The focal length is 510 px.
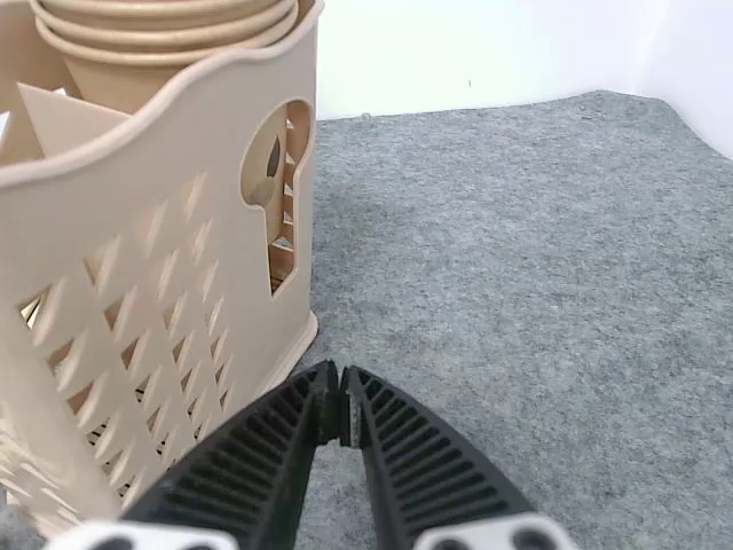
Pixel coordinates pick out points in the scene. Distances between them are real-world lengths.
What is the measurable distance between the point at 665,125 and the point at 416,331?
1.236ft

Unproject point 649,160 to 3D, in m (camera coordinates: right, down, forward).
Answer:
(0.234, -0.099, 0.447)

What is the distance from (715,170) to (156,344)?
469 millimetres

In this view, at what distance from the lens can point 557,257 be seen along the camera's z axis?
0.337 meters

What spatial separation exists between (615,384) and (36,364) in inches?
9.72

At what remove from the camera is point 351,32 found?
0.427 m

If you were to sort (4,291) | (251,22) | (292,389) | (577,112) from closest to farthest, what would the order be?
(4,291) < (292,389) < (251,22) < (577,112)

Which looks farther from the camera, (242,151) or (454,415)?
(454,415)

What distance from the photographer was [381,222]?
1.160ft

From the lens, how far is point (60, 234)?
106 mm

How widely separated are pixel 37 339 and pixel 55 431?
0.030m

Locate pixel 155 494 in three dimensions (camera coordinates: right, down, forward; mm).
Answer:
(-36, 35, 84)

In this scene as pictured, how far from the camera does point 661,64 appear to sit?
0.517 m

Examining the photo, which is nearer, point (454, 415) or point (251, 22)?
point (251, 22)

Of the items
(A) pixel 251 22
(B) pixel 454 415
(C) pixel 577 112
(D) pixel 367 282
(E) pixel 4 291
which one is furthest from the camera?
(C) pixel 577 112

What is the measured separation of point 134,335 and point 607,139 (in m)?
0.454

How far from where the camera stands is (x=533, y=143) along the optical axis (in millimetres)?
459

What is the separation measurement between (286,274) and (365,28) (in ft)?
0.946

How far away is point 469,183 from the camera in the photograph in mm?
401

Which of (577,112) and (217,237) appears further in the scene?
(577,112)

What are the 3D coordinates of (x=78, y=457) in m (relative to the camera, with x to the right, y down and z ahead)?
(-0.080, 0.048, 0.138)

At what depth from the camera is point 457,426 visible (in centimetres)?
23.7

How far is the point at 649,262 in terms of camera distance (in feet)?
1.112
